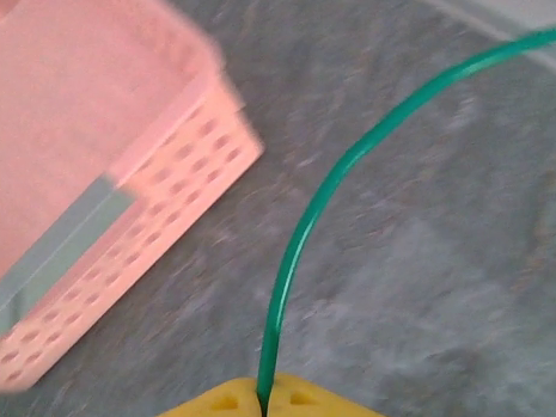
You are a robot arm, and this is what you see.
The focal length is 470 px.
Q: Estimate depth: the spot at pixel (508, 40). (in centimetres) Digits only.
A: 24.0
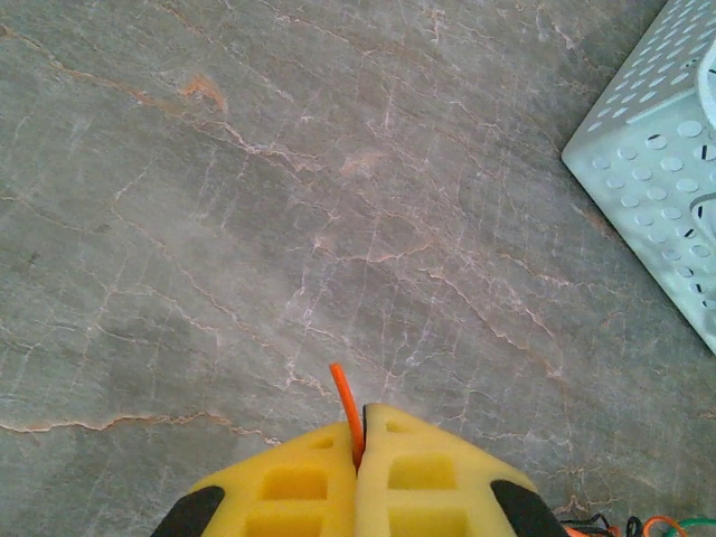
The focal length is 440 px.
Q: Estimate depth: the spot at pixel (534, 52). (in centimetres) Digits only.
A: 27.6
